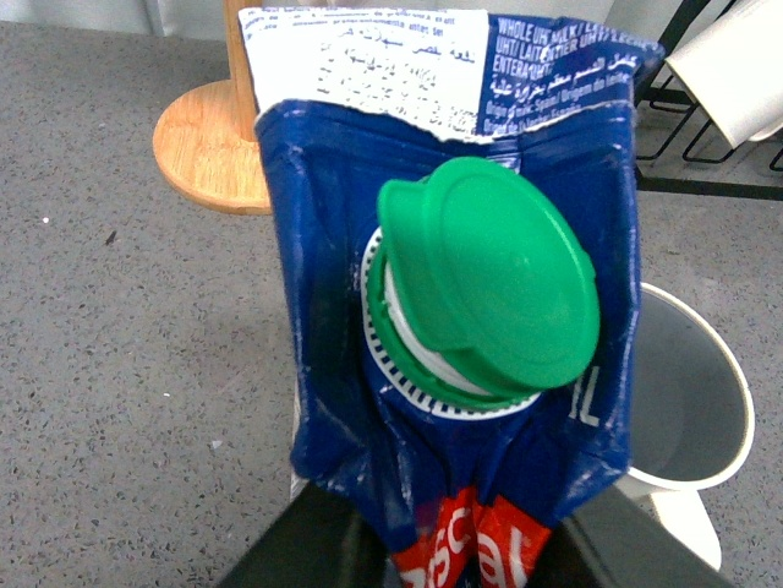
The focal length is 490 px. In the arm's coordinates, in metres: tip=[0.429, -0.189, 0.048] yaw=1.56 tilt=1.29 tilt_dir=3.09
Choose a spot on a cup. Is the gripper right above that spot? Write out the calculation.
Cup: pixel (691, 404)
Spot straight below the gripper: (433, 404)
Offset right in the image: about 0.121 m
Offset up in the image: about 0.049 m
Image right, in the arm's axes = (cos(yaw), sin(yaw)) = (cos(1.56), sin(1.56)) = (0.011, 1.000)
Image up, in the arm's axes = (-sin(yaw), cos(yaw)) = (-1.000, 0.011)
Move = offset right * image right + offset up * image up = 0.121 * (0.011, 1.000) + 0.049 * (-1.000, 0.011) = (-0.048, 0.122) m
Goal = tip + move = (0.429, -0.189) + (-0.048, 0.122) = (0.381, -0.067) m
Distance to move = sqrt((-0.048)^2 + 0.122^2) = 0.131 m
Lined up (within 0.02 m)? 0.131 >= 0.02, so no
